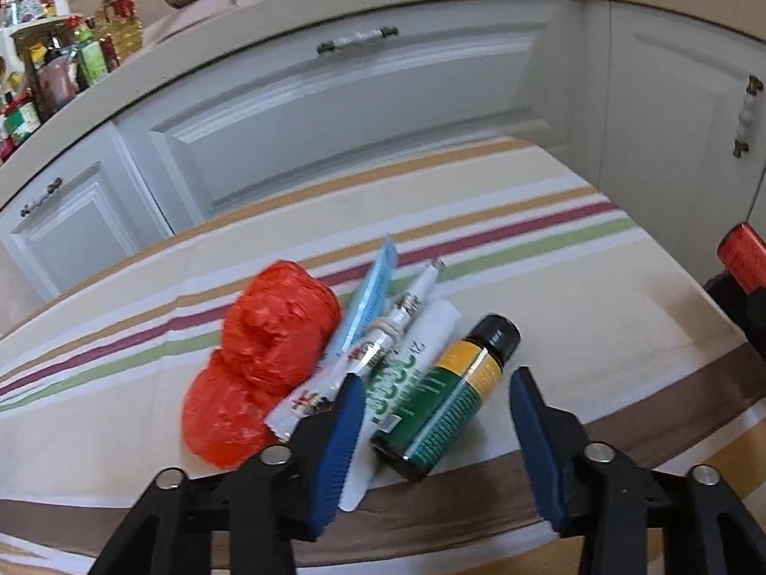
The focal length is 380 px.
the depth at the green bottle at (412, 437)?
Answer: 112 millimetres
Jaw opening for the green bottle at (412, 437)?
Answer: 21 millimetres
